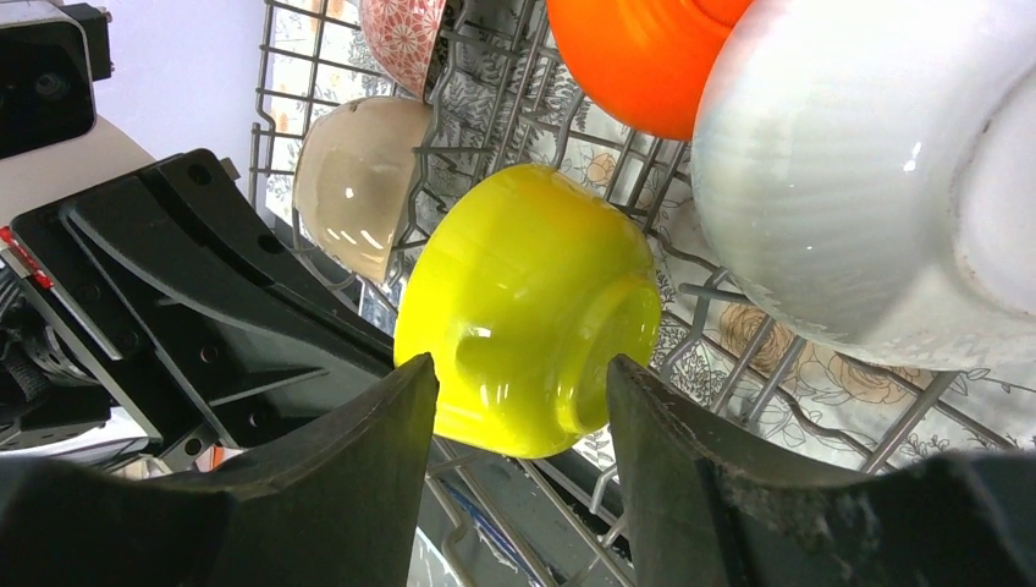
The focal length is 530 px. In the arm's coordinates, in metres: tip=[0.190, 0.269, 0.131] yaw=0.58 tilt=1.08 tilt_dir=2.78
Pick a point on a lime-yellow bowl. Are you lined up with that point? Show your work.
Lime-yellow bowl: pixel (530, 300)
Spot straight below the gripper: (523, 363)
Offset right in the picture ~ 0.001 m
Offset up in the picture ~ 0.018 m
Picture right, in the arm's axes = (cos(yaw), sin(yaw)) = (cos(0.58), sin(0.58)) = (0.836, 0.548)
Picture up, in the arm's axes = (-sin(yaw), cos(yaw)) = (-0.548, 0.836)
Move = offset right * picture right + offset up * picture up = 0.001 * (0.836, 0.548) + 0.018 * (-0.548, 0.836) = (-0.009, 0.016) m
New position = tip + move = (0.190, 0.269) + (-0.009, 0.016) = (0.181, 0.285) m
Length of the move = sqrt((-0.009)**2 + 0.016**2) = 0.018 m
Lined up (within 0.02 m)? 0.018 < 0.02, so yes
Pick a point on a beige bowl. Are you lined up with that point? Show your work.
Beige bowl: pixel (357, 162)
Spot straight below the gripper: (523, 363)
Offset right in the picture ~ -0.165 m
Offset up in the picture ~ 0.082 m
Picture right, in the arm's axes = (cos(yaw), sin(yaw)) = (cos(0.58), sin(0.58)) = (0.836, 0.548)
Picture up, in the arm's axes = (-sin(yaw), cos(yaw)) = (-0.548, 0.836)
Move = offset right * picture right + offset up * picture up = -0.165 * (0.836, 0.548) + 0.082 * (-0.548, 0.836) = (-0.183, -0.022) m
New position = tip + move = (0.190, 0.269) + (-0.183, -0.022) = (0.007, 0.247) m
Length of the move = sqrt((-0.183)**2 + (-0.022)**2) = 0.184 m
Lined up (within 0.02 m)? 0.184 >= 0.02, so no
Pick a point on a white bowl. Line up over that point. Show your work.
White bowl: pixel (865, 152)
Spot straight below the gripper: (523, 363)
Offset right in the picture ~ 0.079 m
Offset up in the picture ~ 0.050 m
Picture right, in the arm's axes = (cos(yaw), sin(yaw)) = (cos(0.58), sin(0.58)) = (0.836, 0.548)
Picture up, in the arm's axes = (-sin(yaw), cos(yaw)) = (-0.548, 0.836)
Move = offset right * picture right + offset up * picture up = 0.079 * (0.836, 0.548) + 0.050 * (-0.548, 0.836) = (0.039, 0.085) m
New position = tip + move = (0.190, 0.269) + (0.039, 0.085) = (0.229, 0.354) m
Length of the move = sqrt(0.039**2 + 0.085**2) = 0.094 m
Lined up already (within 0.02 m)? 0.094 >= 0.02, so no
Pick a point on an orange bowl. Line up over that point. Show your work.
Orange bowl: pixel (638, 45)
Spot straight below the gripper: (523, 363)
Offset right in the picture ~ 0.012 m
Offset up in the picture ~ 0.094 m
Picture right, in the arm's axes = (cos(yaw), sin(yaw)) = (cos(0.58), sin(0.58)) = (0.836, 0.548)
Picture up, in the arm's axes = (-sin(yaw), cos(yaw)) = (-0.548, 0.836)
Move = offset right * picture right + offset up * picture up = 0.012 * (0.836, 0.548) + 0.094 * (-0.548, 0.836) = (-0.041, 0.085) m
New position = tip + move = (0.190, 0.269) + (-0.041, 0.085) = (0.149, 0.354) m
Length of the move = sqrt((-0.041)**2 + 0.085**2) = 0.094 m
Lined up already (within 0.02 m)? 0.094 >= 0.02, so no
